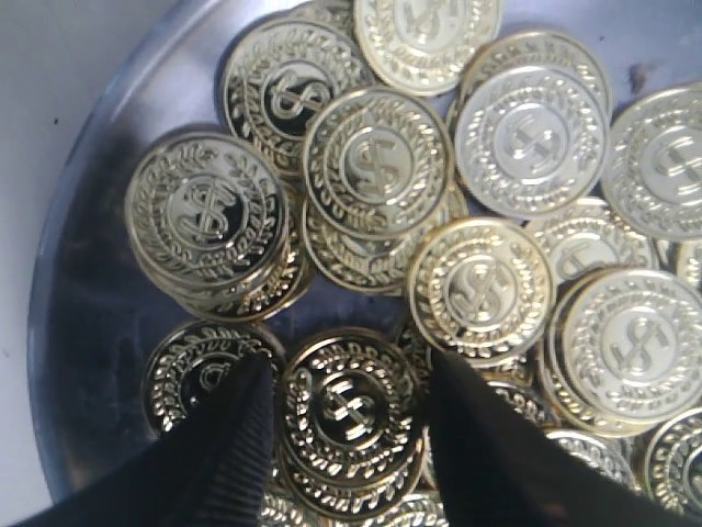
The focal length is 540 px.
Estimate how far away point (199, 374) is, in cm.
12.2
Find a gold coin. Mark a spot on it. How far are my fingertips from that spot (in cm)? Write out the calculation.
Where the fingertips would meet: pixel (356, 393), depth ≈ 12.0 cm
Gold coin: pixel (480, 293), depth ≈ 12.4 cm
Ahead = object depth − fingertip depth = 12.4 − 12.0 = 0.4 cm
Right of the fingertips ≈ 2.9 cm
Down from the fingertips ≈ -2.2 cm
Straight-line distance = √(ahead² + right² + down²) = √(0.4² + 2.9² + (-2.2)²) = 3.7 cm
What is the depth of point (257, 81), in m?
0.118
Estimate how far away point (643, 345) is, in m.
0.122
